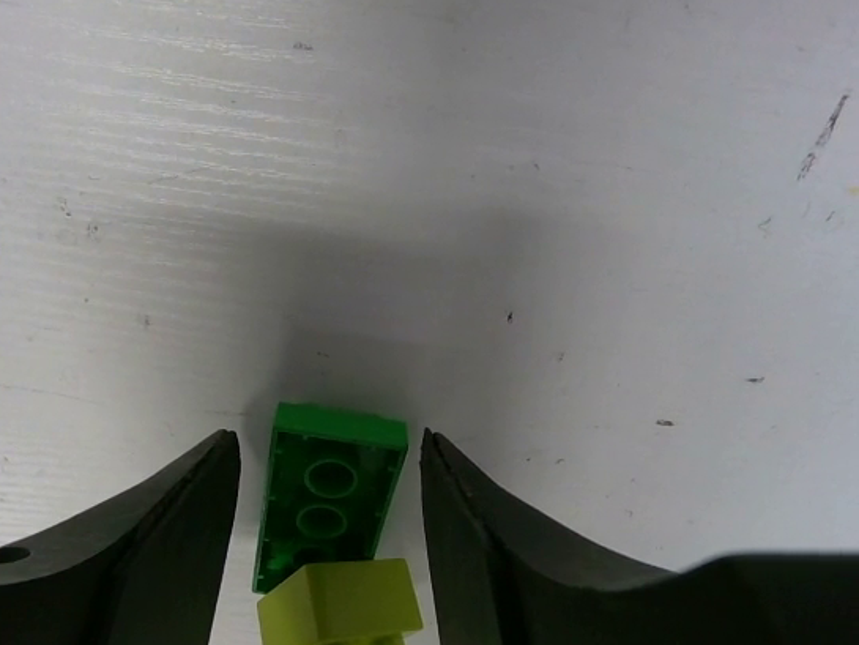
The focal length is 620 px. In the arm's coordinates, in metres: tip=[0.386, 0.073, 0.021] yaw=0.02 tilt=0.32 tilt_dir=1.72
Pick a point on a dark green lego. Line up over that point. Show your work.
Dark green lego: pixel (334, 464)
Going straight down, the gripper lands at: (329, 447)
Offset right in the picture ≈ 0.002 m
Offset up in the picture ≈ -0.005 m
Picture right, in the arm's axes = (cos(yaw), sin(yaw)) = (cos(0.02), sin(0.02)) = (1.000, 0.020)
Picture up, in the arm's axes = (-sin(yaw), cos(yaw)) = (-0.020, 1.000)
Move = offset right · picture right + offset up · picture up = 0.002 · (1.000, 0.020) + (-0.005) · (-0.020, 1.000) = (0.002, -0.005) m
Target = tip + move = (0.386, 0.073) + (0.002, -0.005) = (0.388, 0.068) m
Length of the move = √(0.002² + (-0.005)²) = 0.005 m
Lined up to begin with (within 0.02 m)? 0.005 < 0.02, so yes
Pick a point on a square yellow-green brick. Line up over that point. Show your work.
Square yellow-green brick: pixel (345, 614)
Going straight down, the gripper lands at: (329, 447)
Offset right in the picture ≈ 0.005 m
Offset up in the picture ≈ -0.036 m
Picture right, in the arm's axes = (cos(yaw), sin(yaw)) = (cos(0.02), sin(0.02)) = (1.000, 0.020)
Picture up, in the arm's axes = (-sin(yaw), cos(yaw)) = (-0.020, 1.000)
Move = offset right · picture right + offset up · picture up = 0.005 · (1.000, 0.020) + (-0.036) · (-0.020, 1.000) = (0.006, -0.036) m
Target = tip + move = (0.386, 0.073) + (0.006, -0.036) = (0.392, 0.037) m
Length of the move = √(0.006² + (-0.036)²) = 0.036 m
Lined up to begin with (within 0.02 m)? 0.036 ≥ 0.02, so no
